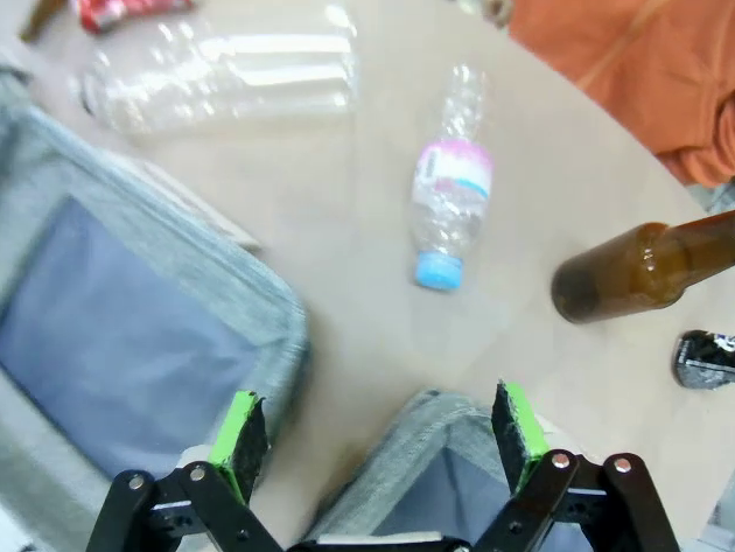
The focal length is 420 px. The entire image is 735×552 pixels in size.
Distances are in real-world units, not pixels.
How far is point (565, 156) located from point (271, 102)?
26.2 centimetres

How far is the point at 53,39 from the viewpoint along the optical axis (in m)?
0.327

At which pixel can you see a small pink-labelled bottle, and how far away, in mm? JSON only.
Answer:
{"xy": [450, 201], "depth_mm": 280}

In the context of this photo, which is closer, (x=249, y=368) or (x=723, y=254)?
(x=723, y=254)

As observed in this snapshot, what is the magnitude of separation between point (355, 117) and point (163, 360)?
24.2 centimetres

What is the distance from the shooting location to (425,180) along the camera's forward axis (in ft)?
0.940

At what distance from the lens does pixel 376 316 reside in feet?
1.005

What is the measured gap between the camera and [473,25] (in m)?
0.363

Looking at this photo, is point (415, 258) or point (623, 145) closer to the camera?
point (415, 258)

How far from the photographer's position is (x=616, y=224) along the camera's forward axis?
0.337 meters

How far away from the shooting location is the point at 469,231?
0.291m

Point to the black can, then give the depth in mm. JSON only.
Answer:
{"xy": [707, 360], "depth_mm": 278}

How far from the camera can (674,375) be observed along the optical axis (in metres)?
0.316

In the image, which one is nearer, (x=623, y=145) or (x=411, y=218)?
(x=411, y=218)

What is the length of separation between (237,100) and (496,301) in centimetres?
26.9

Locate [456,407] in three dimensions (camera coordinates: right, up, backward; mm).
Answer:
(48, -71, -219)

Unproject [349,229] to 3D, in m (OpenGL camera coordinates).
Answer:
(-0.014, 0.035, -0.316)

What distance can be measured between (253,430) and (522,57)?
0.403 m

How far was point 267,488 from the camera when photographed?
27.7 centimetres
